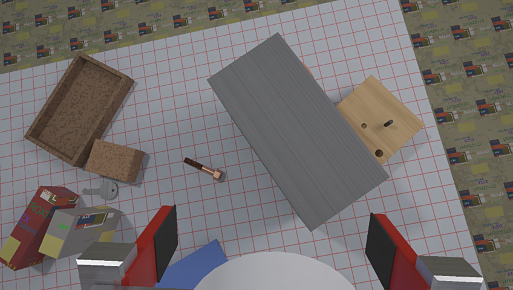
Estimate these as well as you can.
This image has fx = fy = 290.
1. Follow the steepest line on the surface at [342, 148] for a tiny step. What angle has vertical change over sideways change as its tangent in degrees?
0 degrees
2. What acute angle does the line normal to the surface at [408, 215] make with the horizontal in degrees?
90 degrees
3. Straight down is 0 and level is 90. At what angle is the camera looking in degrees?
11 degrees
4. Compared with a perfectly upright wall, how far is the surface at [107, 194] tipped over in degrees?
90 degrees
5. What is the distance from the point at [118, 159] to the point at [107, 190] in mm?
50mm
